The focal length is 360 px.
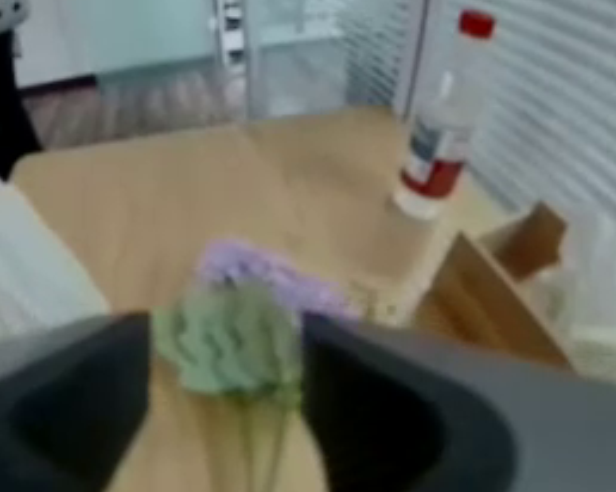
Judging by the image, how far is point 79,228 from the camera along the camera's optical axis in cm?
35.8

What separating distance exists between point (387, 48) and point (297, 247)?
15.77 inches

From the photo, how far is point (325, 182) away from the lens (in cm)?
45.6

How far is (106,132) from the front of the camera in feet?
5.75

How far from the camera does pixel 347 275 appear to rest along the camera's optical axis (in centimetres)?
36.9

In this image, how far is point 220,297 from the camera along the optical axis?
22.8cm

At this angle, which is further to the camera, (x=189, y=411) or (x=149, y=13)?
(x=149, y=13)

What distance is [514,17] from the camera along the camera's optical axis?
13.39 inches

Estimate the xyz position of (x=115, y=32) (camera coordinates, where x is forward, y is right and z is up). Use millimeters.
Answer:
(1808, -1223, 1366)

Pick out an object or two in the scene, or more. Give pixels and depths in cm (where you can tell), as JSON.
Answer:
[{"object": "flowers", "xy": [239, 340], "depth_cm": 22.4}, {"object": "vase", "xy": [1, 259]}]

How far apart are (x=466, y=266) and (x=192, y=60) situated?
248.2 cm

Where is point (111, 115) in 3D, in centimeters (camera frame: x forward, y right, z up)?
(186.3, -119.8, 76.6)

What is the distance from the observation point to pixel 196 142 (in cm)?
48.4

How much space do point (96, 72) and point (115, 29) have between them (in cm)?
35.7

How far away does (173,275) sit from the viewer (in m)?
0.34

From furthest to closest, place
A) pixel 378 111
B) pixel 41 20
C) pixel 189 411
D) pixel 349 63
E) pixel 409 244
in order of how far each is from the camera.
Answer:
1. pixel 41 20
2. pixel 349 63
3. pixel 378 111
4. pixel 409 244
5. pixel 189 411

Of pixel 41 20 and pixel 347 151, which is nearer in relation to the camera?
pixel 347 151

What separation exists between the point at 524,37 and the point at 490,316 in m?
0.29
